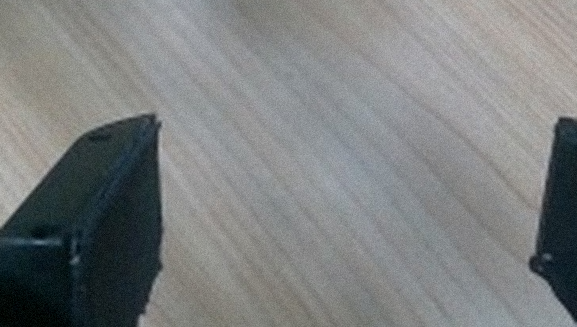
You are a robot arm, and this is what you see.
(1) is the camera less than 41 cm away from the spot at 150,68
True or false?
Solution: true
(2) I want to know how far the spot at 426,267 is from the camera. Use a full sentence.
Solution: The camera sees the spot at 426,267 at a depth of 19.3 cm.
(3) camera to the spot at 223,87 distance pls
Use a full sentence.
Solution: The camera is separated from the spot at 223,87 by 20.6 cm.
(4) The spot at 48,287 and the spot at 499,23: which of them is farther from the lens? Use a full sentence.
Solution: Looking at the spot at 48,287 and the spot at 499,23, the one further back is the spot at 499,23.
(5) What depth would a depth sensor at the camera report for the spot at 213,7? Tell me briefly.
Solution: The spot at 213,7 is at a depth of 21.5 cm.
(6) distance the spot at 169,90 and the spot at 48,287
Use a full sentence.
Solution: Between the spot at 169,90 and the spot at 48,287, the distance is 14.0 cm.
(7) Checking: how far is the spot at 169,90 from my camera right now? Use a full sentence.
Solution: The camera is separated from the spot at 169,90 by 20.4 cm.
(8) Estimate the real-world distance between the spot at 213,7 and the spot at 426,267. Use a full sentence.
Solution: The straight-line distance between the spot at 213,7 and the spot at 426,267 is 10.2 cm.
